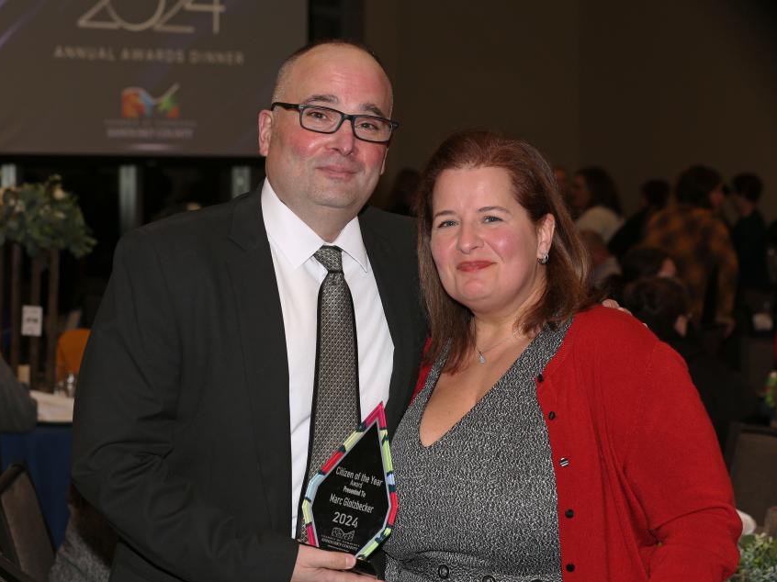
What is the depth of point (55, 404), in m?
5.086
